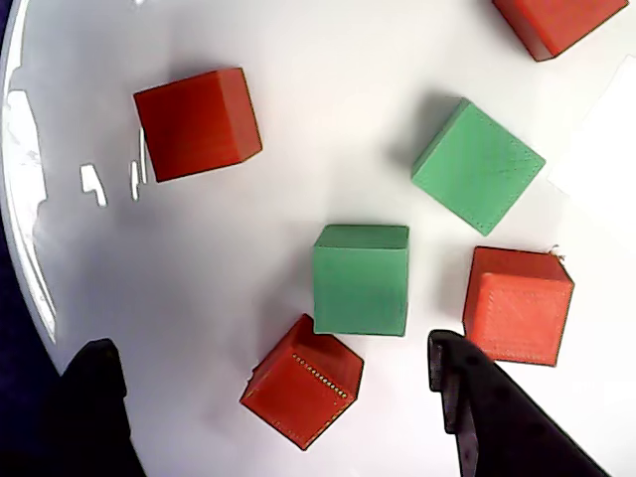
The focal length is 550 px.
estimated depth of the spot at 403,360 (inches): 5.8
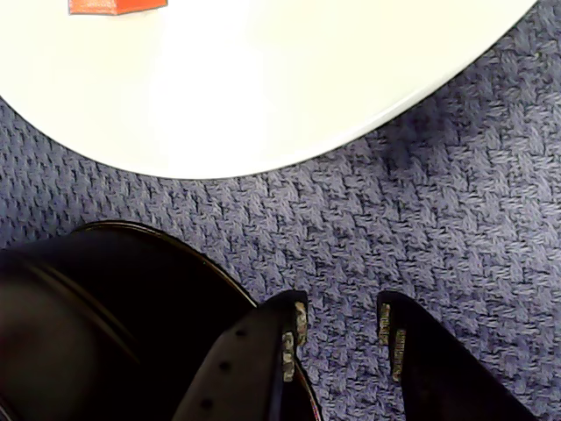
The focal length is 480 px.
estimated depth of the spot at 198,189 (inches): 5.9
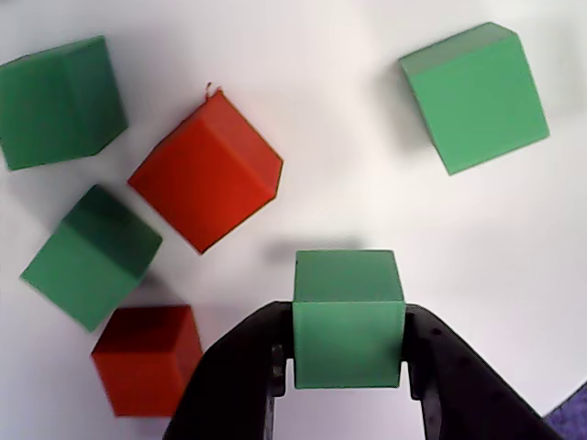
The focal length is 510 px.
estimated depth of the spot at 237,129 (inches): 4.0
